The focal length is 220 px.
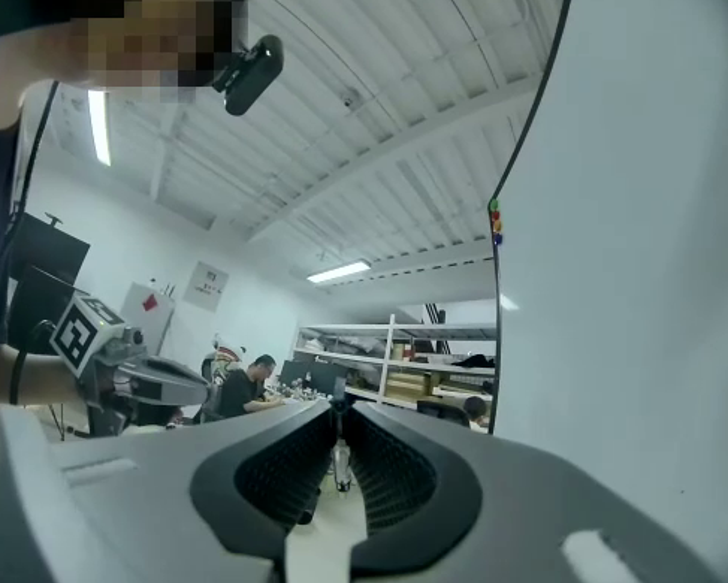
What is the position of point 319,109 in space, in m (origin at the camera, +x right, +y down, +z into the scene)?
(-0.304, -1.339, 1.372)

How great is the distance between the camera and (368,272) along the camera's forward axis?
11.440 feet

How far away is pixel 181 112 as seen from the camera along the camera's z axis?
49.84 inches

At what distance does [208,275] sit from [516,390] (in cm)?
327.9

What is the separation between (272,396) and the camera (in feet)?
6.920

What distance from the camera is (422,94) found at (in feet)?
3.873

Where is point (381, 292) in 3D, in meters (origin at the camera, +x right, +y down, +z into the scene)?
(0.300, 0.012, 3.740)

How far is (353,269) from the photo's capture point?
2748mm

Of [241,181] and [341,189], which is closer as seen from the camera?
[341,189]

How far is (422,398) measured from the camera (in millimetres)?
2060

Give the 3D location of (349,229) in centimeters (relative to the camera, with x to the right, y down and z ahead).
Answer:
(-18.0, -77.2, 273.7)

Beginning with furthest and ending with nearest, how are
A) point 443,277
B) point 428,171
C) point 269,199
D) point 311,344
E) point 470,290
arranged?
point 311,344 > point 443,277 > point 470,290 > point 269,199 > point 428,171

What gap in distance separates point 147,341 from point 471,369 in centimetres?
324.8

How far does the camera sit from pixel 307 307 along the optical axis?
3.885 meters

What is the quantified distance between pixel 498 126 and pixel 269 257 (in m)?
3.307

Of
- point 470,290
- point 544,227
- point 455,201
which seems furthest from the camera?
point 470,290

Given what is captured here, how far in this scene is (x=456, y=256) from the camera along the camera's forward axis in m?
2.620

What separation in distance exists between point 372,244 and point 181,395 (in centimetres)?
289.2

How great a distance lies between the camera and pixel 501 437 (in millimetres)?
351

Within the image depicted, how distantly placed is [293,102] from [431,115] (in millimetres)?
989

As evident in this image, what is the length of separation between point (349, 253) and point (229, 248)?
5.771 feet

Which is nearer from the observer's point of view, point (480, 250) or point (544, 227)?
point (544, 227)

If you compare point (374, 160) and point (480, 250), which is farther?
point (480, 250)
